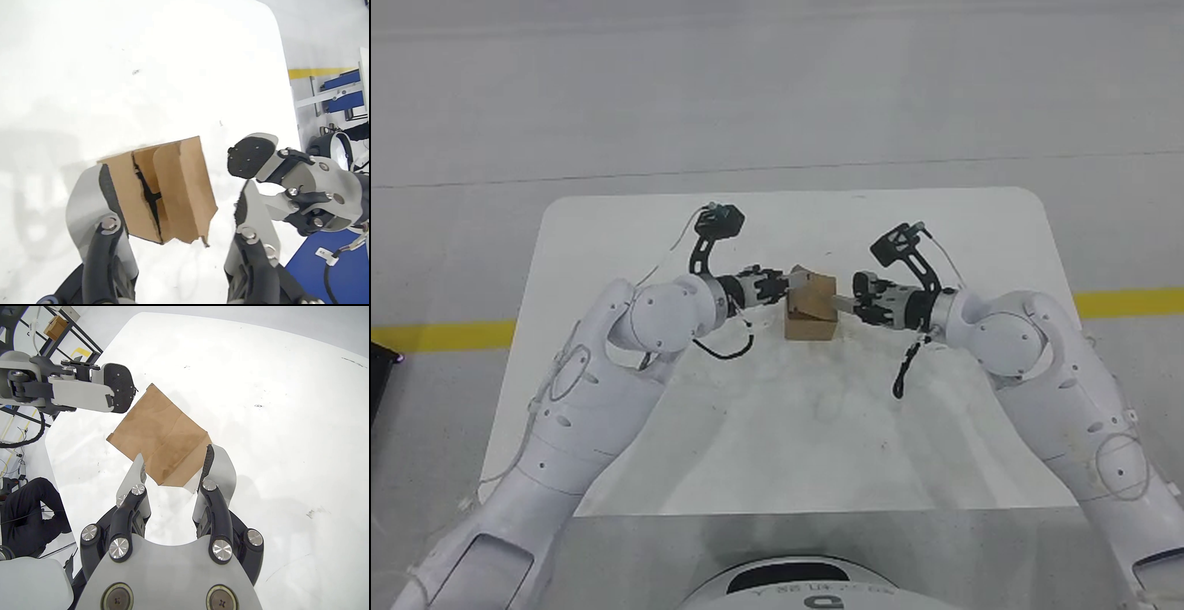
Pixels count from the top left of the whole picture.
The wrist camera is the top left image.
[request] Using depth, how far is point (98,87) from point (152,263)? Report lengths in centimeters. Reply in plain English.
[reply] Roughly 21.8 centimeters in a straight line.
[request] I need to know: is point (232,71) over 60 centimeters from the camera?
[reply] No.
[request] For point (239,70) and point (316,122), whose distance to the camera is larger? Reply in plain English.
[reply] Point (316,122) is deeper.
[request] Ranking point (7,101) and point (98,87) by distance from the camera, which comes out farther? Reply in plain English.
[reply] It would be point (98,87).
